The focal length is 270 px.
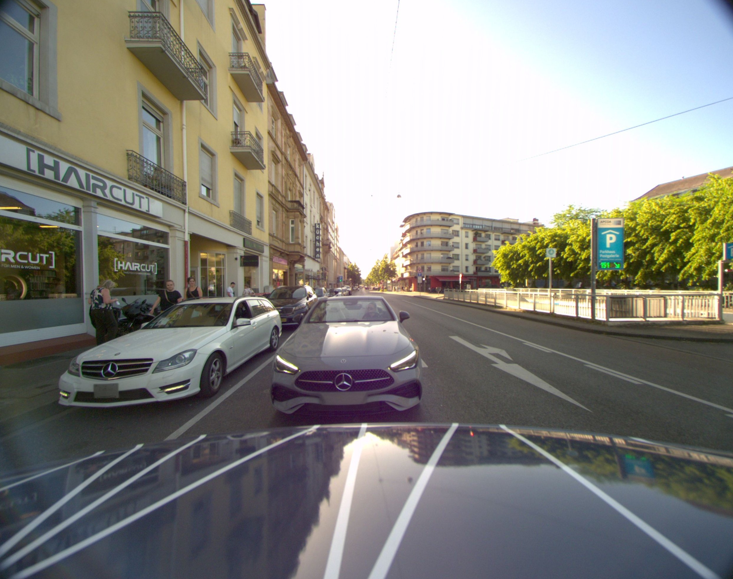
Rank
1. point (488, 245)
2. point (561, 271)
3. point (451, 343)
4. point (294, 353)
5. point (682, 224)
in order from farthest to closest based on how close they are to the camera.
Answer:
1. point (488, 245)
2. point (561, 271)
3. point (682, 224)
4. point (451, 343)
5. point (294, 353)

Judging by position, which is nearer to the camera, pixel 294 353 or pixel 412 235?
pixel 294 353

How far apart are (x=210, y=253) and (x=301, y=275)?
54.1ft

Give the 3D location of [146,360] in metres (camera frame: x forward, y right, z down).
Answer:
(3.47, -2.86, 0.92)

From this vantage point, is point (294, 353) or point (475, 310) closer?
point (294, 353)

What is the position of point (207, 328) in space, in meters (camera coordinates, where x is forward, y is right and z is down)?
(5.62, -3.36, 0.82)

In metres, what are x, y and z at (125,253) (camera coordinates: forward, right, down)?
(11.07, -9.99, -1.47)

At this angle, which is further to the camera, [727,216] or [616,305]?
[727,216]

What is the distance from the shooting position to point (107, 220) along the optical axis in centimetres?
726

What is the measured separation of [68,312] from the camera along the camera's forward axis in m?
6.29

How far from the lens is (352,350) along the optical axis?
3.31 metres

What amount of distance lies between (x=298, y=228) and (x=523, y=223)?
70253 millimetres

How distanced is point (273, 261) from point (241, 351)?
15928 mm

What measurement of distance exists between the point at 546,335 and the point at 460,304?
12.8m

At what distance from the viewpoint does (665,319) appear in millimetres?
9583

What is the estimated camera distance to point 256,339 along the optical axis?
18.2 feet

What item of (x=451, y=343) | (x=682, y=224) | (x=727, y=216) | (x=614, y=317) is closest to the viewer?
(x=451, y=343)

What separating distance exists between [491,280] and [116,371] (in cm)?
7414

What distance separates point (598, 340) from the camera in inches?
324

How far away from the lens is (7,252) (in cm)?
893

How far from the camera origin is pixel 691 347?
7.33m

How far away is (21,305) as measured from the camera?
5.98m

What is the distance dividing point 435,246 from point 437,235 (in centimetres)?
255
